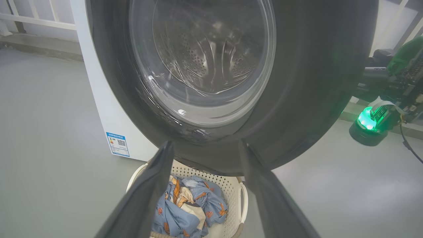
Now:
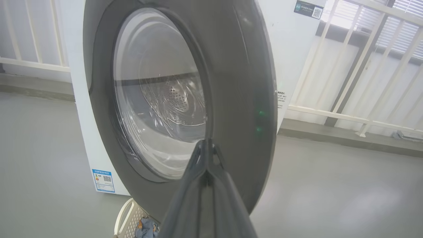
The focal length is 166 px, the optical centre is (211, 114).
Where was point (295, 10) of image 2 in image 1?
out of view
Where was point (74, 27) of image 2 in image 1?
out of view
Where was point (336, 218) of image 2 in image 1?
[360, 206]
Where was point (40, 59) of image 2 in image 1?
[57, 18]
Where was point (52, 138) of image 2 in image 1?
[71, 100]
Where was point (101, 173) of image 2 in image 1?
[115, 137]
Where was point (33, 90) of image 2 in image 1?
[52, 50]
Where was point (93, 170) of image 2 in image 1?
[107, 133]
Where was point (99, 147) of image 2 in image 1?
[111, 110]
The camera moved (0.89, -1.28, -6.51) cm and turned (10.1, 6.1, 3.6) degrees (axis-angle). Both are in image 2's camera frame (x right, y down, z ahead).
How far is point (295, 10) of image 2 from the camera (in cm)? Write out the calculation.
Match in image 1: out of view, so can't triangulate
Depth by eye ≈ 33.3 cm
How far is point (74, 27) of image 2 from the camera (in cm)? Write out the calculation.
Match in image 1: out of view, so can't triangulate
Depth by eye ≈ 33.2 cm
